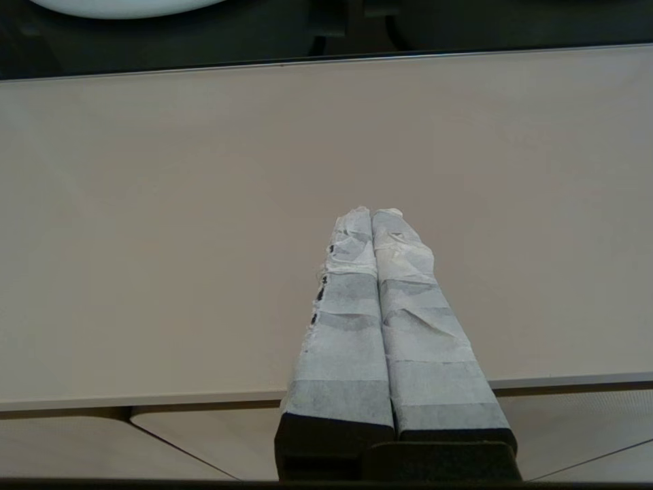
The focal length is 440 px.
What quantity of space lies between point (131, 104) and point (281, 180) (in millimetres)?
153

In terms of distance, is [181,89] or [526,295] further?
[181,89]

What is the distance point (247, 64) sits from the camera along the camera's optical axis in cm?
38.3

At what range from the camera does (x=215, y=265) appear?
0.274 metres

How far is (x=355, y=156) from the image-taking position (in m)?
0.320

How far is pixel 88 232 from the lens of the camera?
0.291 m

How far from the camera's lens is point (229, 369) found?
235 mm

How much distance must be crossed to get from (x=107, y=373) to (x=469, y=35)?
38.6cm

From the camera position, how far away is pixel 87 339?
24.9 cm

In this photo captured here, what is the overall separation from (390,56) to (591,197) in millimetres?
199

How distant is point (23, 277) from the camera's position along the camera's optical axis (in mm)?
274

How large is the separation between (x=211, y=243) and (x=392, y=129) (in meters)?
0.158

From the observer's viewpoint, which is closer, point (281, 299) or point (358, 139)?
point (281, 299)

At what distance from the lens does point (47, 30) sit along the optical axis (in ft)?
1.374

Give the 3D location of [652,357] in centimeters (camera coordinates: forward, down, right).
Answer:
(21.8, 5.7, 16.5)

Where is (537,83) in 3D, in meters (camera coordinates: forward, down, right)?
(0.358, -0.132, 0.172)

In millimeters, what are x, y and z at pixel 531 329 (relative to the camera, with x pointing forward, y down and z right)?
(241, 47, 113)

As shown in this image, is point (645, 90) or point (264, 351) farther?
point (645, 90)

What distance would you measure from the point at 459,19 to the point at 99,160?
331mm

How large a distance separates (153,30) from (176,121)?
4.98 inches

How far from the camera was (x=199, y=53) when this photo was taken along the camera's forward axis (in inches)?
15.43
